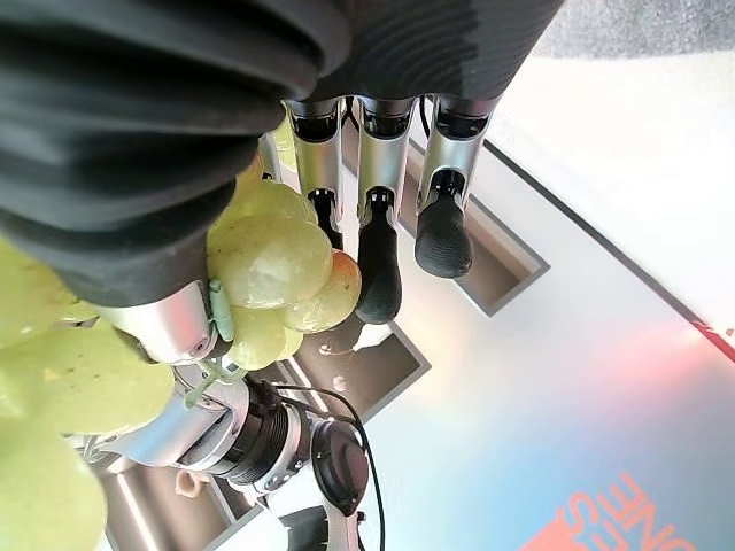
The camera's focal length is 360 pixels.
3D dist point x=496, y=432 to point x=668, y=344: 63.5 cm
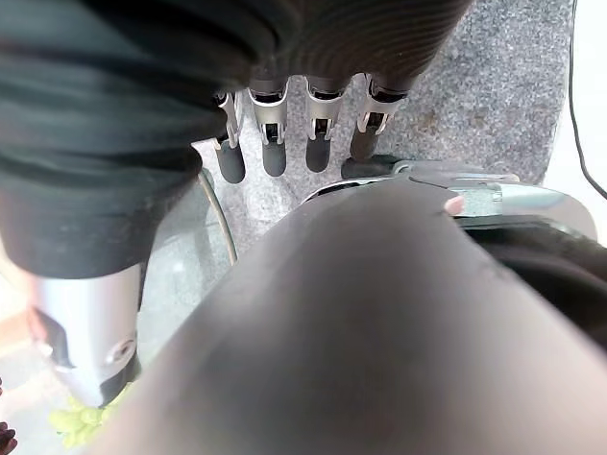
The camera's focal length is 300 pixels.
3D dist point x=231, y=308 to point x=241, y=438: 2.5 cm
